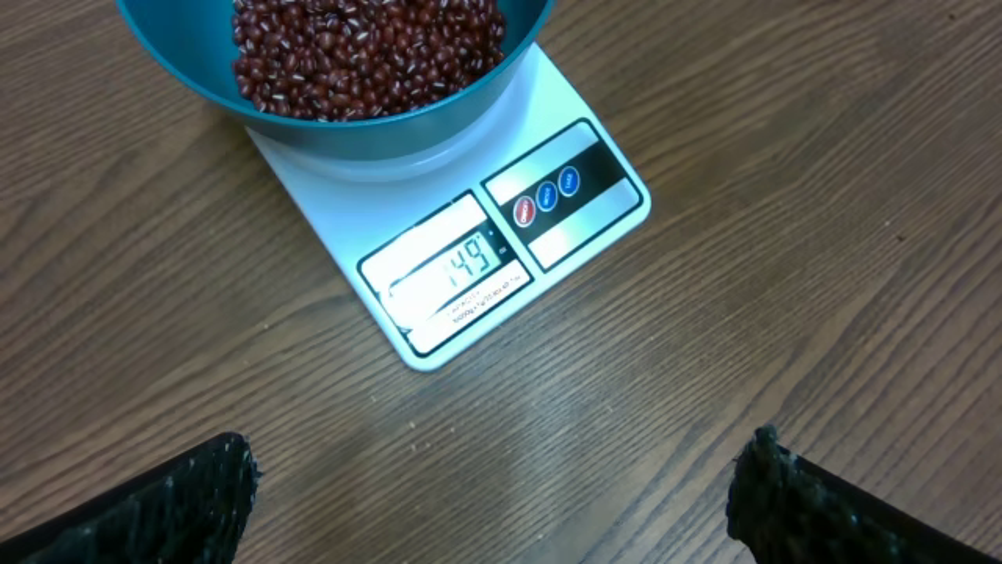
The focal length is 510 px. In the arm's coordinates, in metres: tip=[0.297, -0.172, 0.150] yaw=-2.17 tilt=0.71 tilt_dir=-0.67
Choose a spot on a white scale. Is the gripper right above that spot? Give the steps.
White scale: pixel (457, 226)
Spot straight below the gripper: (479, 434)
Gap right in the picture ~ -0.012 m
Gap up in the picture ~ 0.098 m
Picture right, in the arm's axes = (cos(yaw), sin(yaw)) = (cos(-2.17), sin(-2.17)) = (-0.564, -0.826)
Picture up, in the arm's axes = (-sin(yaw), cos(yaw)) = (0.826, -0.564)
Move = gap right * picture right + gap up * picture up = -0.012 * (-0.564, -0.826) + 0.098 * (0.826, -0.564) = (0.088, -0.045) m
New position = tip + move = (0.297, -0.172) + (0.088, -0.045) = (0.385, -0.217) m
Distance to move = sqrt(0.088**2 + (-0.045)**2) = 0.099 m
Lined up (within 0.02 m)? 0.099 >= 0.02, so no
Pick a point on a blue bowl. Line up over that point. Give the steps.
Blue bowl: pixel (182, 28)
Spot straight below the gripper: (479, 434)
Gap right in the picture ~ -0.126 m
Gap up in the picture ~ 0.158 m
Picture right, in the arm's axes = (cos(yaw), sin(yaw)) = (cos(-2.17), sin(-2.17)) = (-0.564, -0.826)
Picture up, in the arm's axes = (-sin(yaw), cos(yaw)) = (0.826, -0.564)
Move = gap right * picture right + gap up * picture up = -0.126 * (-0.564, -0.826) + 0.158 * (0.826, -0.564) = (0.202, 0.015) m
New position = tip + move = (0.297, -0.172) + (0.202, 0.015) = (0.499, -0.157) m
Distance to move = sqrt(0.202**2 + 0.015**2) = 0.203 m
Lined up before the move (within 0.02 m)? 0.203 >= 0.02, so no
